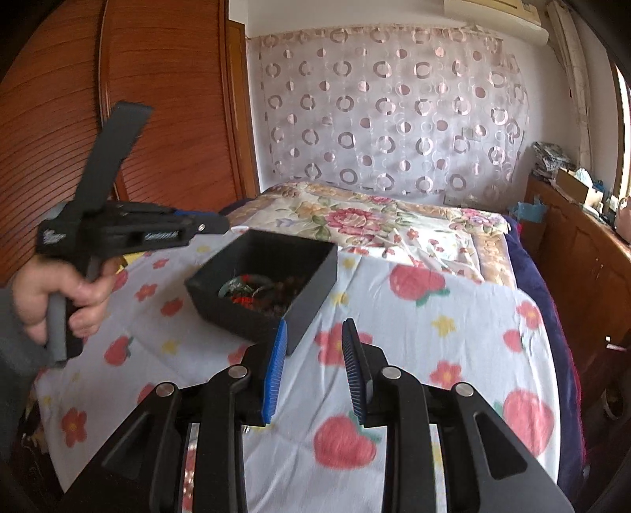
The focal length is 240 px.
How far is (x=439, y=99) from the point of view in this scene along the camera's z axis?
1.326 m

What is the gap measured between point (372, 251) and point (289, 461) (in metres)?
0.579

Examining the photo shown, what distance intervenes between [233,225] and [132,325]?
80.4cm

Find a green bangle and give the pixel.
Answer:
[237, 285]

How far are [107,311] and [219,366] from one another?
243 millimetres

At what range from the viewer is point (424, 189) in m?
1.799

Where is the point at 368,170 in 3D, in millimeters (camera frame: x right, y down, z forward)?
(457, -806, 1898)

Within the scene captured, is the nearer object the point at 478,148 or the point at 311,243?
the point at 311,243

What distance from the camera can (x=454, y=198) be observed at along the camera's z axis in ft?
5.624

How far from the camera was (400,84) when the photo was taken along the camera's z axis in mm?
1381

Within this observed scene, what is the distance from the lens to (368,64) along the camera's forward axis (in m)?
1.365

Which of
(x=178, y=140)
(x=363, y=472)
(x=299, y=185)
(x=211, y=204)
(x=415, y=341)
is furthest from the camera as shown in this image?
(x=299, y=185)

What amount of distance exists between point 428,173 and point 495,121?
0.767 meters

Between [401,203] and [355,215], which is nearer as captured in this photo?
[355,215]

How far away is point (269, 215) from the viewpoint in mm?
1090

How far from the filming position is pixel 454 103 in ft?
4.237

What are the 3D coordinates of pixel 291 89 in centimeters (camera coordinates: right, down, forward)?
(-19.9, -152.6, 169.3)

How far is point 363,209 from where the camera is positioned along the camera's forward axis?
1.193 meters
